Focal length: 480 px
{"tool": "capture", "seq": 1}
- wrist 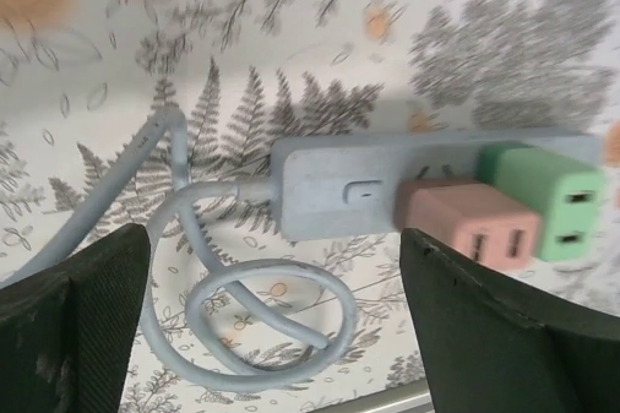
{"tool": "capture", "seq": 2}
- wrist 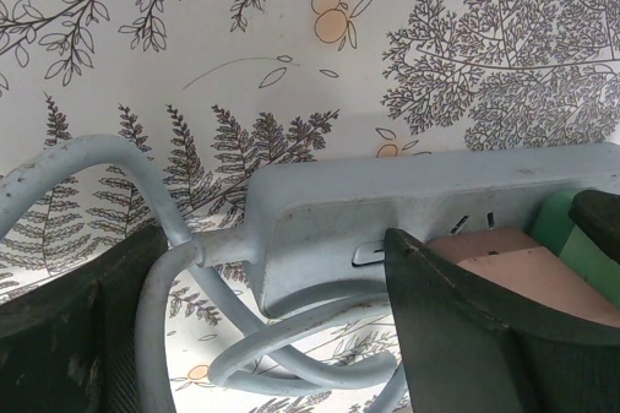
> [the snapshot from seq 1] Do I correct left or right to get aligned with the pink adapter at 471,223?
From what I can see, right.
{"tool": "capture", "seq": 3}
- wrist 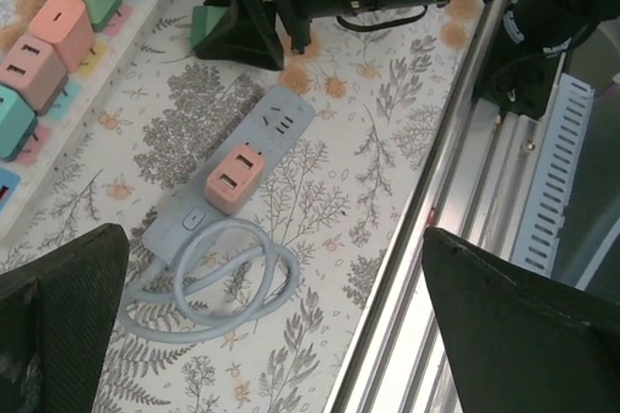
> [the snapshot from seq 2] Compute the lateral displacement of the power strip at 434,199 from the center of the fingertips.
Looks like 4.9 centimetres to the right.
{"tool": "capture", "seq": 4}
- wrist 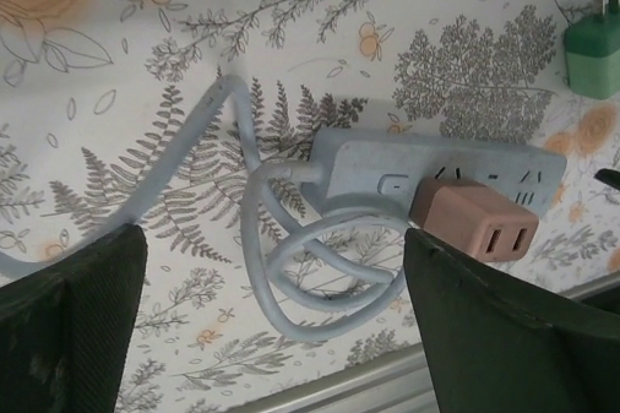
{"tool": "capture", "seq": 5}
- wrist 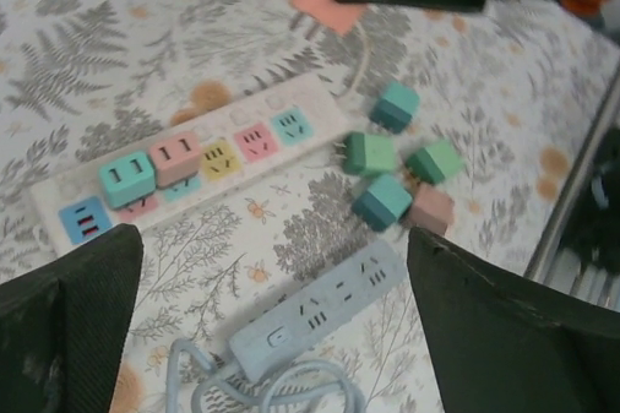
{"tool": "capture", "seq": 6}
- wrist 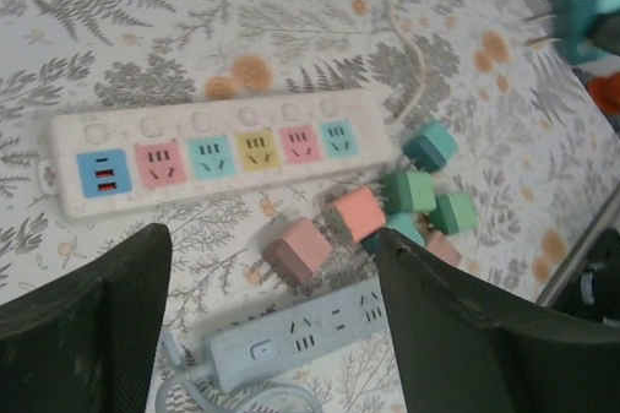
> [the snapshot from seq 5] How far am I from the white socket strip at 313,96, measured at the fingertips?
Approximately 36.4 centimetres.
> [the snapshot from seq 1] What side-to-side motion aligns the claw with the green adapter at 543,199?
Roughly 10.9 centimetres to the right.
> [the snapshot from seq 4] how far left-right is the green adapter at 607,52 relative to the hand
Should be 19.4 centimetres to the right.
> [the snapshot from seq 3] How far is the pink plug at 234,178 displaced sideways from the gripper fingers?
2.6 centimetres to the left.
